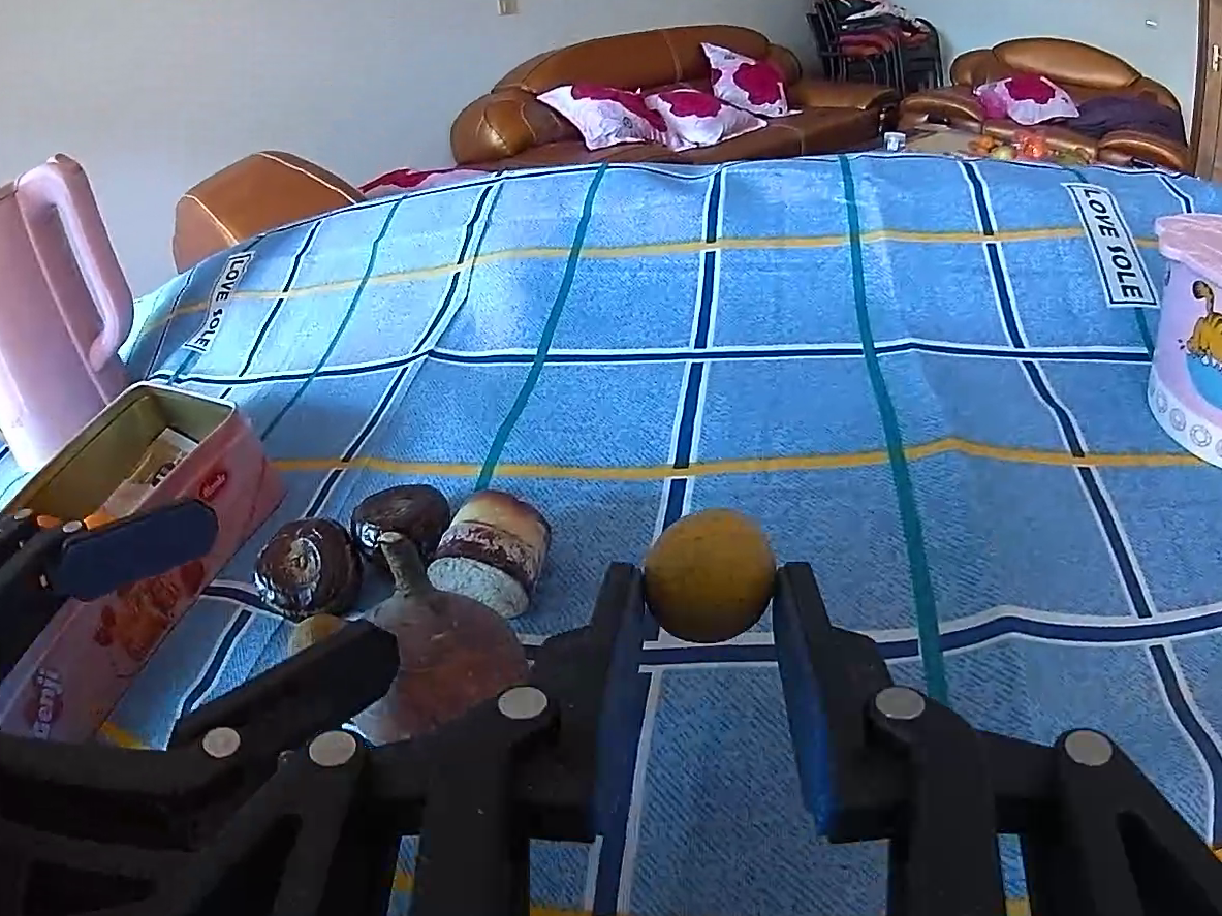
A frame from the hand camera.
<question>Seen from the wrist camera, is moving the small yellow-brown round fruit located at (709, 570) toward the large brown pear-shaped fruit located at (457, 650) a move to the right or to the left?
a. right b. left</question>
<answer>b</answer>
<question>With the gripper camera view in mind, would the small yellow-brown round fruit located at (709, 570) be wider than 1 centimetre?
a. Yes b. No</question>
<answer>a</answer>
